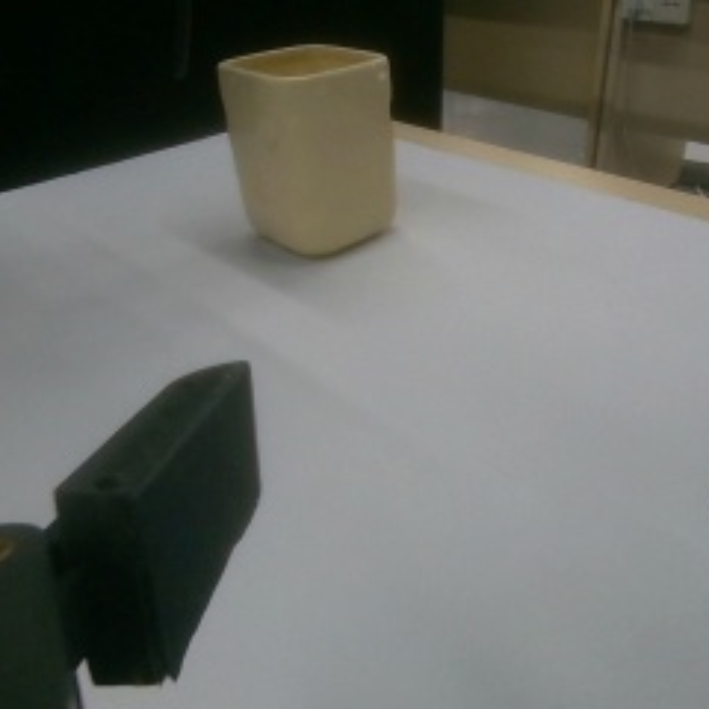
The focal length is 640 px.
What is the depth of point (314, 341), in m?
0.325
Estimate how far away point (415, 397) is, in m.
0.285
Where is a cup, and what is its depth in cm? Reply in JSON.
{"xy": [308, 143], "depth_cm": 36.6}
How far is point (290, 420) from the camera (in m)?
0.276
